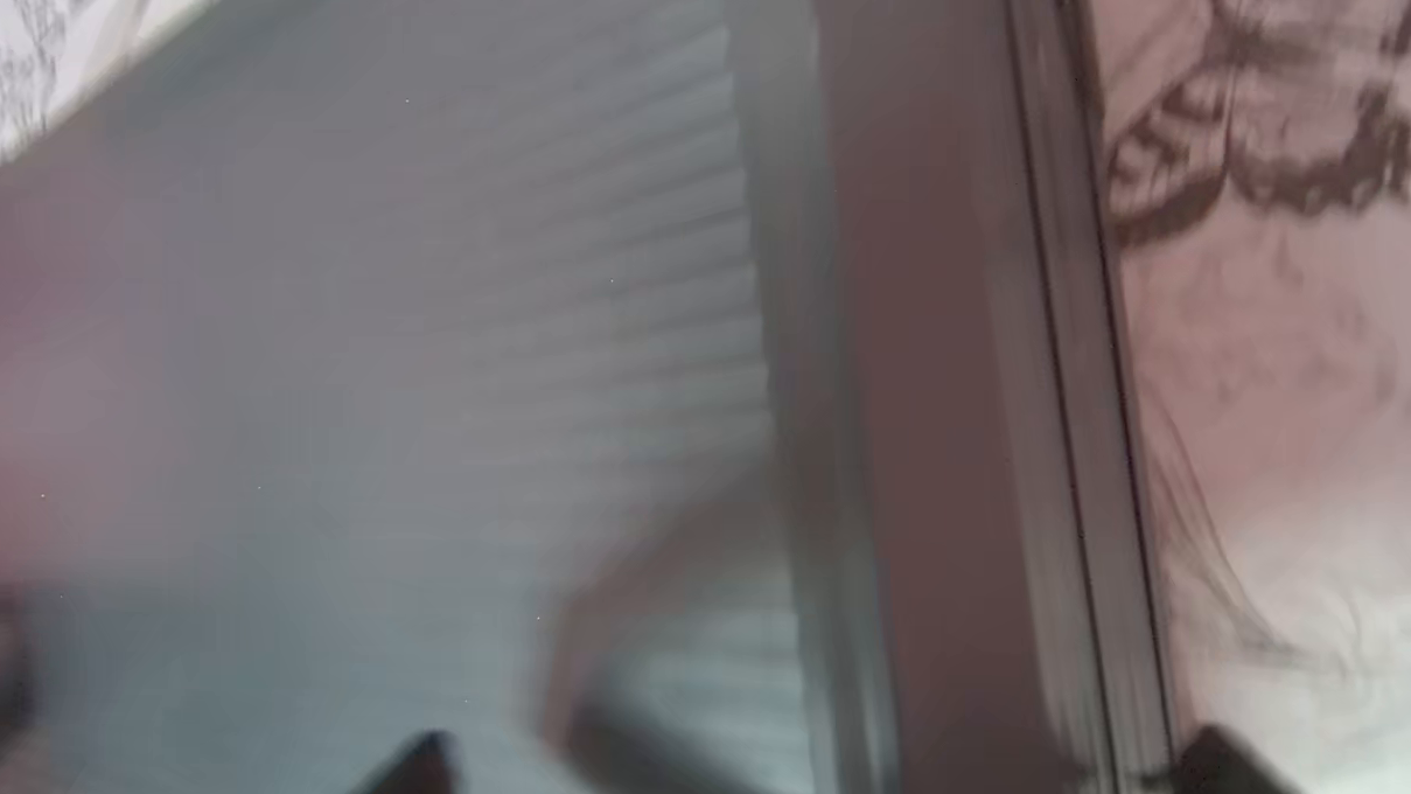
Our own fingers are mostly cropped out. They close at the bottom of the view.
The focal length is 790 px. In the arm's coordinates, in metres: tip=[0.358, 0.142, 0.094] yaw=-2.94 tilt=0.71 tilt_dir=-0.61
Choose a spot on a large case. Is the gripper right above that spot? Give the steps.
Large case: pixel (535, 369)
Spot straight below the gripper: (819, 779)
Gap right in the picture ~ -0.036 m
Gap up in the picture ~ 0.046 m
Picture right, in the arm's axes = (cos(yaw), sin(yaw)) = (cos(-2.94), sin(-2.94)) = (-0.980, -0.200)
Picture up, in the arm's axes = (-sin(yaw), cos(yaw)) = (0.200, -0.980)
Move = gap right * picture right + gap up * picture up = -0.036 * (-0.980, -0.200) + 0.046 * (0.200, -0.980) = (0.044, -0.038) m
New position = tip + move = (0.358, 0.142) + (0.044, -0.038) = (0.402, 0.104) m
Distance to move = sqrt(0.044**2 + (-0.038)**2) = 0.058 m
Lined up (within 0.02 m)? 0.058 >= 0.02, so no
